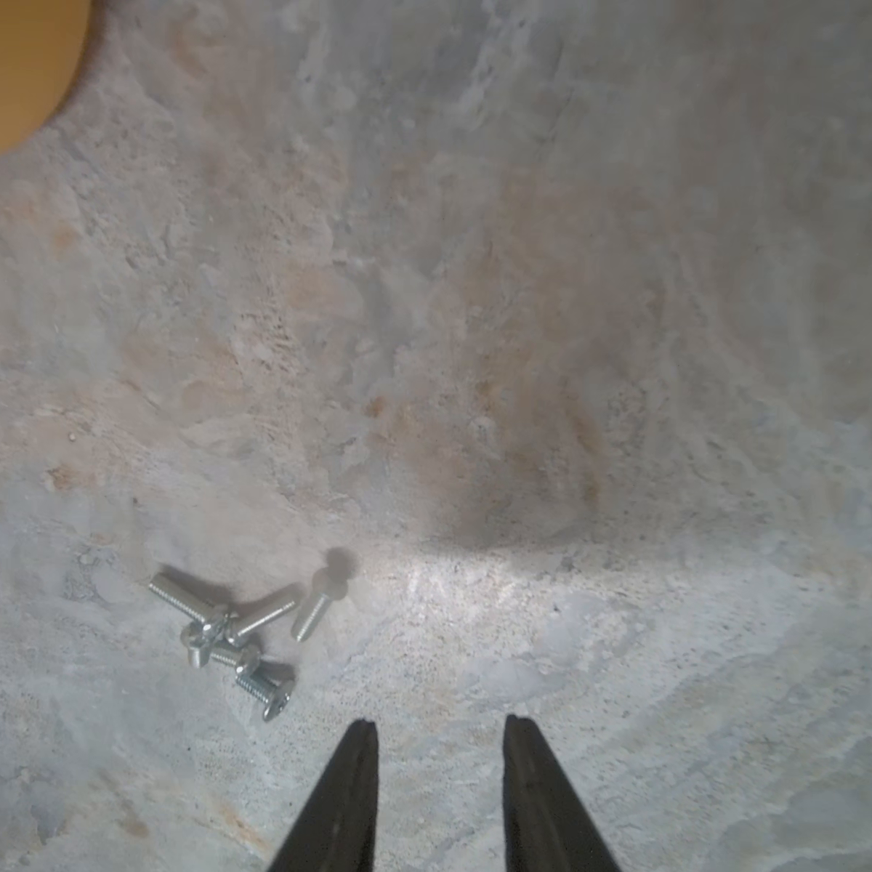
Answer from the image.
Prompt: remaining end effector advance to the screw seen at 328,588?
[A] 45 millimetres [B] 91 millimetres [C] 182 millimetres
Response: A

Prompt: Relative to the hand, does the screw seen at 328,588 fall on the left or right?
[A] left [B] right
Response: A

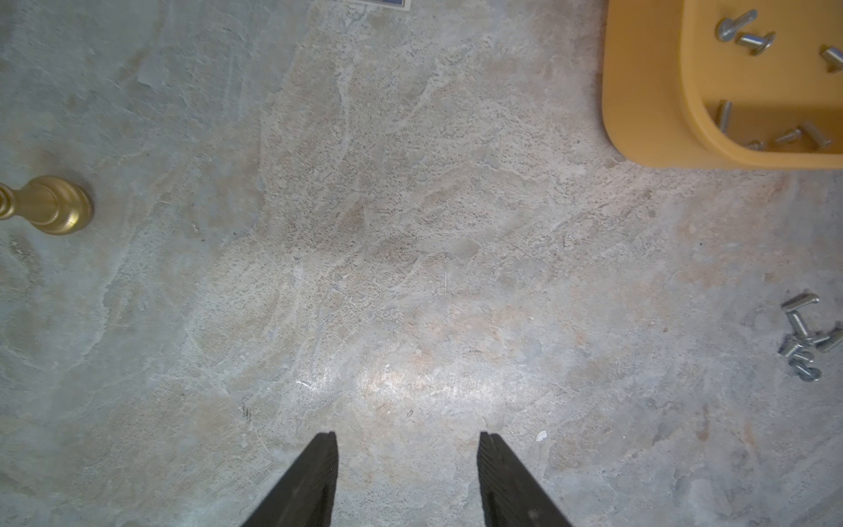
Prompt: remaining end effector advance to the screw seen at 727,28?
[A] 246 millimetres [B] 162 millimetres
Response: B

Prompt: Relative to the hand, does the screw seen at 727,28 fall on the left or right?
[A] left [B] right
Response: B

